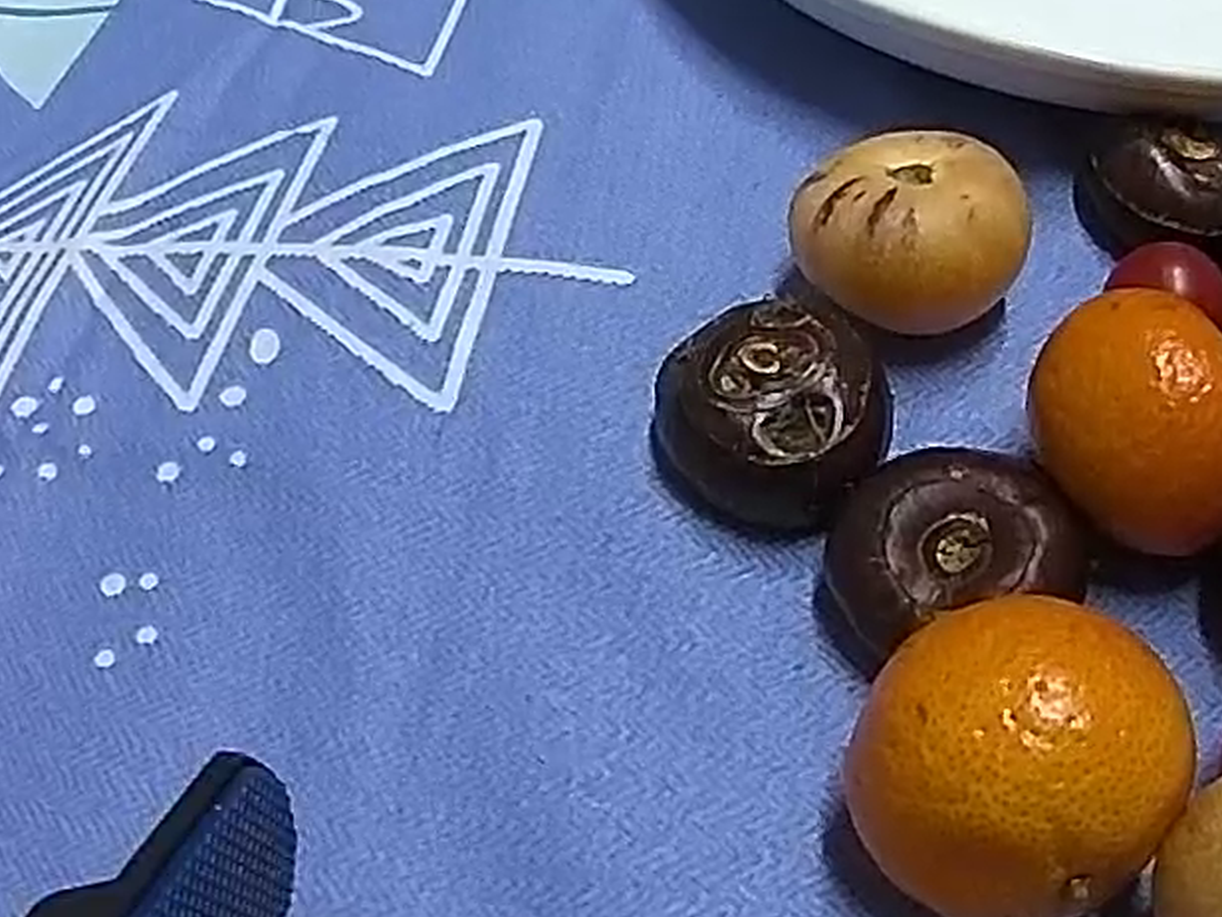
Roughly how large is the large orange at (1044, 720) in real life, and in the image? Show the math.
True size ≈ 4.6 cm
Opposite edges: (919, 905), (1113, 620)
Size in pixels = √((1113 - 919)² + (905 - 620)²) = 345 px
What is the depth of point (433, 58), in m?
0.298
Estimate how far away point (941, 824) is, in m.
0.145
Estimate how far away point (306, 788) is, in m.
0.176
